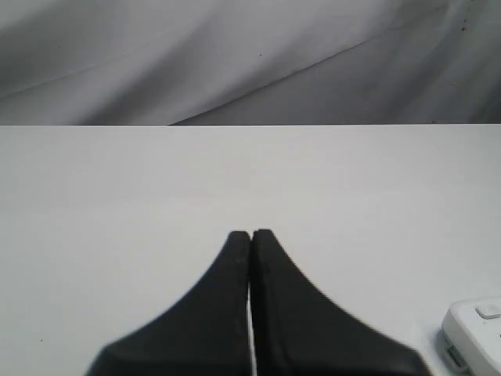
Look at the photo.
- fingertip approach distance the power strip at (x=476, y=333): 5in.
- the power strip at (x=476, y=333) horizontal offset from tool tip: Right by 7in.
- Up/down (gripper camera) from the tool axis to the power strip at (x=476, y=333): Down.
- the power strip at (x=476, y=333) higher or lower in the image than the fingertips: Lower.
